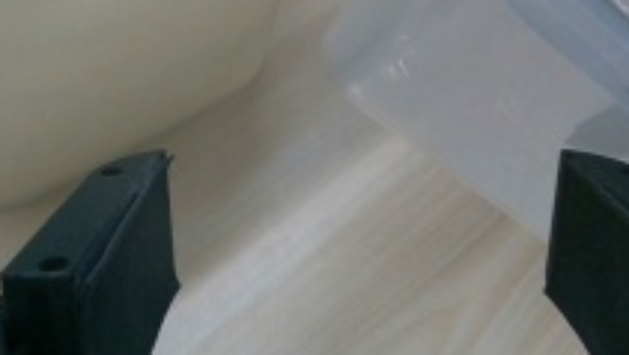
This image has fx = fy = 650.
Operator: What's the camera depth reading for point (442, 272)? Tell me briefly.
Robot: I'd say 0.235 m.
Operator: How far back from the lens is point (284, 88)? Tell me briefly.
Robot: The camera is 0.268 m from point (284, 88).
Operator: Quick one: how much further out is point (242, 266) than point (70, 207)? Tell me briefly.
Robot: 0.139 m, approximately.
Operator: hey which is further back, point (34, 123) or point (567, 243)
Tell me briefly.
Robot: Point (34, 123) is further.
